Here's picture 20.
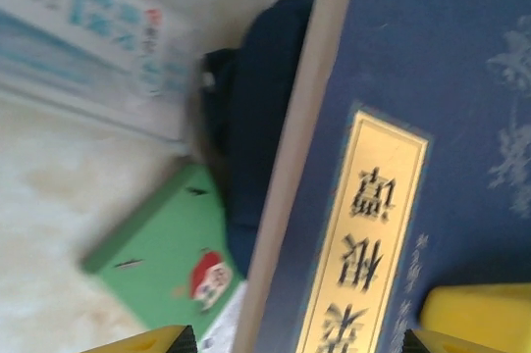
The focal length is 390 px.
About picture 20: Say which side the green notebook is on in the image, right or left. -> left
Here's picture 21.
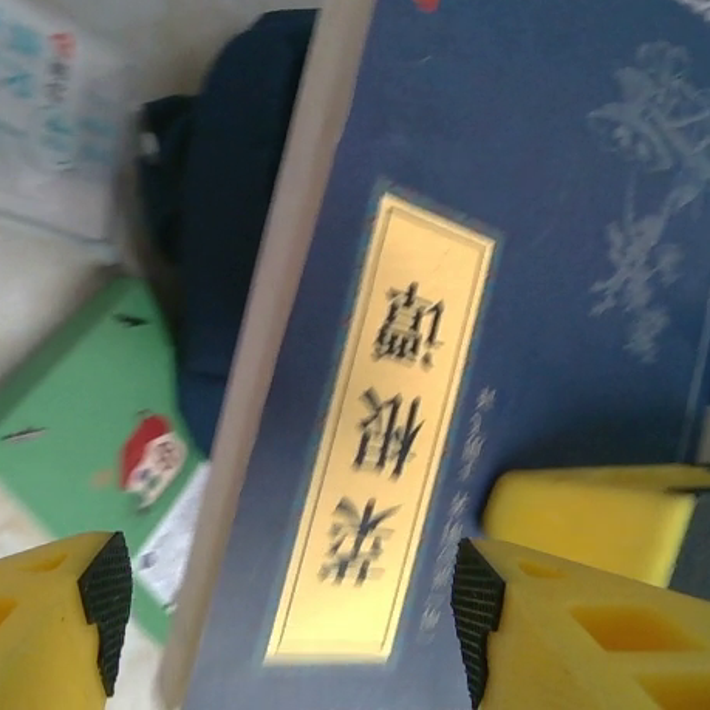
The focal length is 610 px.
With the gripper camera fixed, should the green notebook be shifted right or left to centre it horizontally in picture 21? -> right
